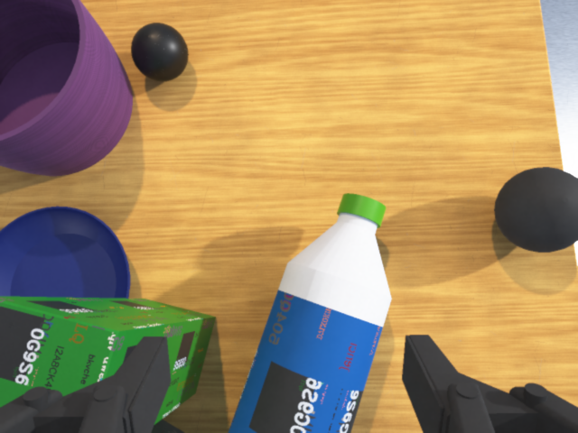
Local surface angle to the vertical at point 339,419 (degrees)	48°
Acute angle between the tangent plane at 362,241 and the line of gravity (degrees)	54°
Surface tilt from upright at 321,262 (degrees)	50°
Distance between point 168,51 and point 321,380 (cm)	25cm
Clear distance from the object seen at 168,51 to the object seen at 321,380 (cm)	16cm
